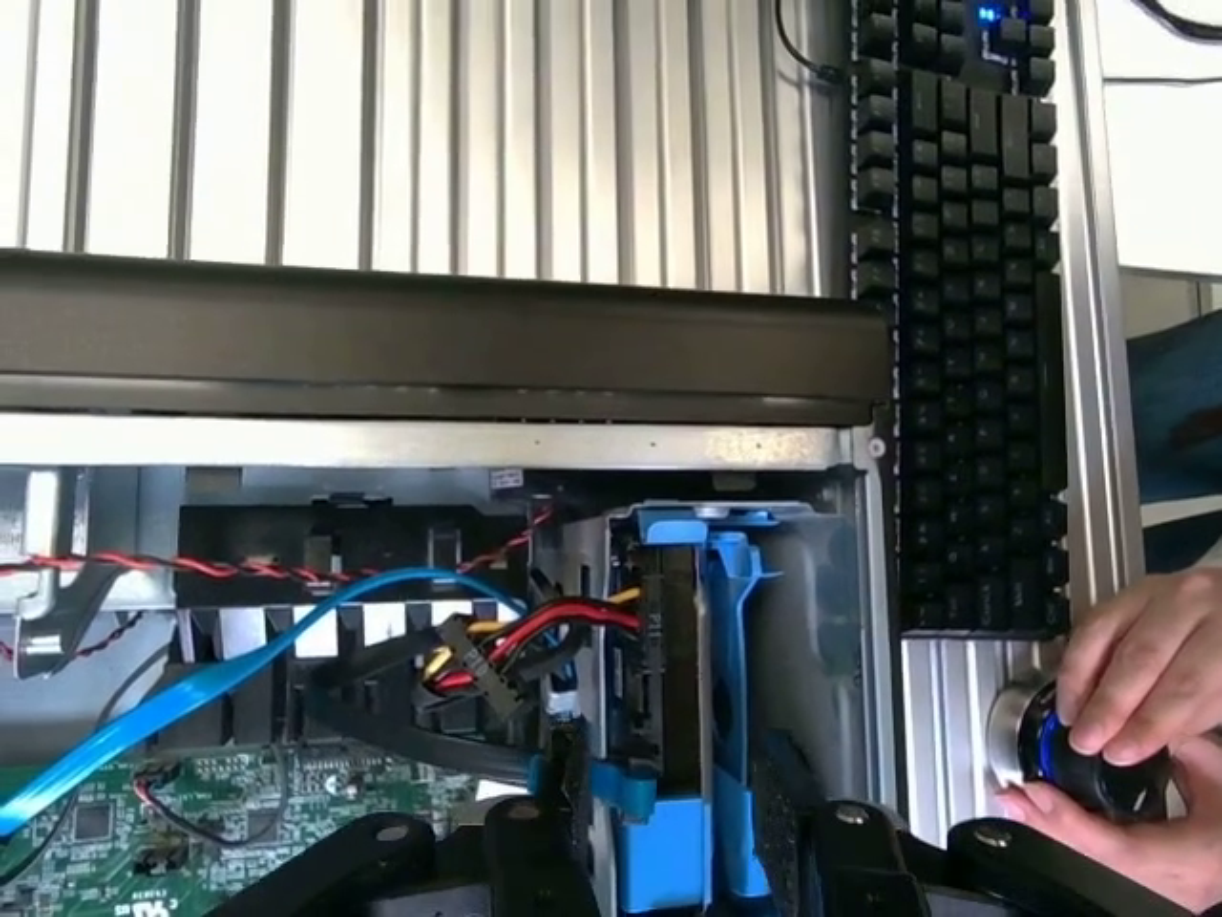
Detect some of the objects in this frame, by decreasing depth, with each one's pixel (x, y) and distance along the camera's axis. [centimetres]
1. black mechanical keyboard: [955, 157]; 38.0 cm
2. green circuit board: [113, 856]; 27.8 cm
3. red and black wire: [144, 789]; 26.6 cm
4. blue flat cable: [180, 700]; 18.0 cm

